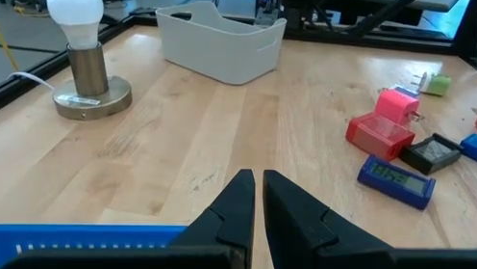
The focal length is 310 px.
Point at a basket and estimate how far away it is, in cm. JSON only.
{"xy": [222, 48], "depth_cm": 46.4}
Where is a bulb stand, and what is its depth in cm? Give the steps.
Pixel: (94, 96)
Edge pixels: (92, 49), (92, 119)
Span in the image = 119 - 49 = 70 px
Real span: about 8.5 cm
Depth = focal length * real span / span in the image = 310 * 8.5 / 70 = 37.6 cm
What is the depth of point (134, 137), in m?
0.36
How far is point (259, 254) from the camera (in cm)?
24.6
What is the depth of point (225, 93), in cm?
47.1
